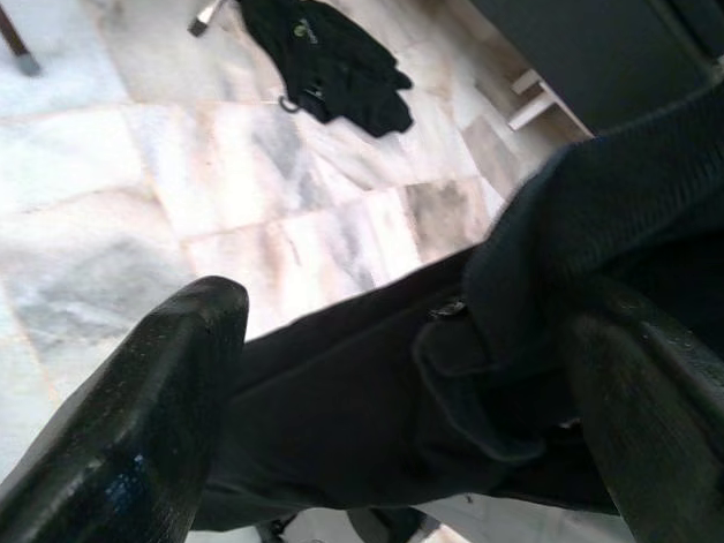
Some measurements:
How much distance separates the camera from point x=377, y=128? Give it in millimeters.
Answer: That's 1184 mm.
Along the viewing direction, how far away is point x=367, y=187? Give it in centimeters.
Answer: Somewhere near 109.9 cm.
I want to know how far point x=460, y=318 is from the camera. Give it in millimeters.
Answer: Somewhere near 101 mm.
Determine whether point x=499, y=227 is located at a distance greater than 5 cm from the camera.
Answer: Yep.
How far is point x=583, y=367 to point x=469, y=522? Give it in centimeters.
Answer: Best guess: 22.2 cm.
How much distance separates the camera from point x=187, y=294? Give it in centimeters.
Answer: Approximately 8.5 cm.
